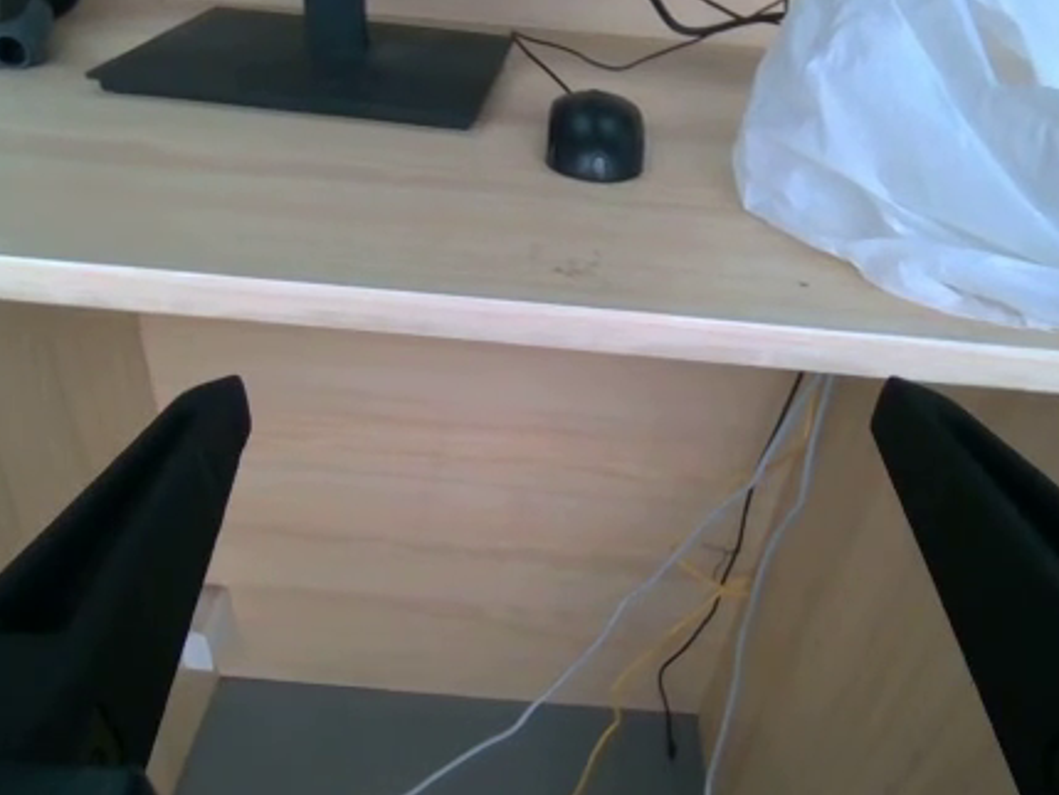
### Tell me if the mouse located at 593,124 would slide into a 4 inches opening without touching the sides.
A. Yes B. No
A.

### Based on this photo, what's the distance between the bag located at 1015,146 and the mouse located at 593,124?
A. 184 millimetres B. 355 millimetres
A.

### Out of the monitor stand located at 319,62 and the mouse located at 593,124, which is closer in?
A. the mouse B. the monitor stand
A.

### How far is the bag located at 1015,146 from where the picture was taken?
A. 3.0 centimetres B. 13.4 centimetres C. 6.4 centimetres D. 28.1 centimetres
D.

